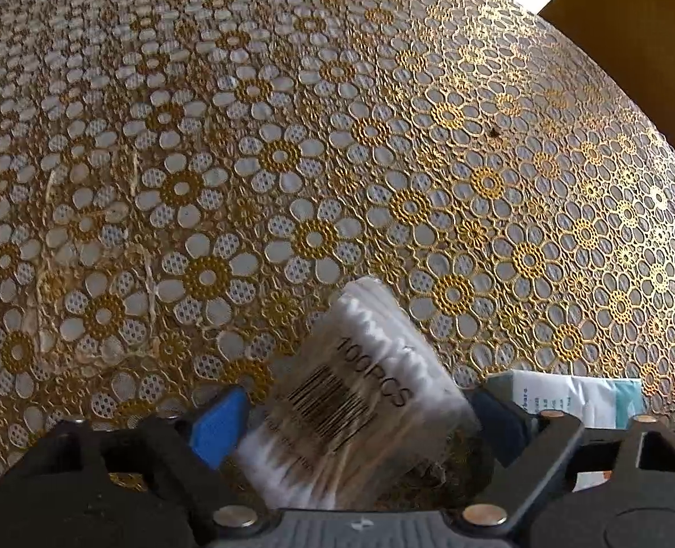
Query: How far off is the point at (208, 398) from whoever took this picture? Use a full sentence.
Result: The photo places the point at (208, 398) at a depth of 13.7 centimeters.
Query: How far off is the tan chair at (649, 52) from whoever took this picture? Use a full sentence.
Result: The photo places the tan chair at (649, 52) at a depth of 36.8 centimeters.
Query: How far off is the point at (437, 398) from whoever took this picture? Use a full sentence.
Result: The photo places the point at (437, 398) at a depth of 11.0 centimeters.
